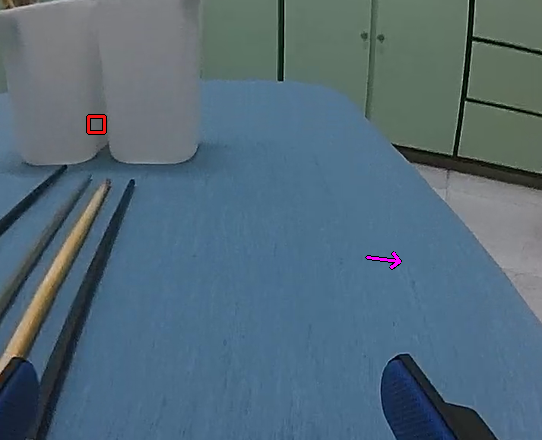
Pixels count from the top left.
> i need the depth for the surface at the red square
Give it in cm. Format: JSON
{"estimate_cm": 33}
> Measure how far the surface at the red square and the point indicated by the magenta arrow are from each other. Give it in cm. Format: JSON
{"estimate_cm": 24}
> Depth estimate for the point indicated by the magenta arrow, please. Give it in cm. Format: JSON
{"estimate_cm": 22}
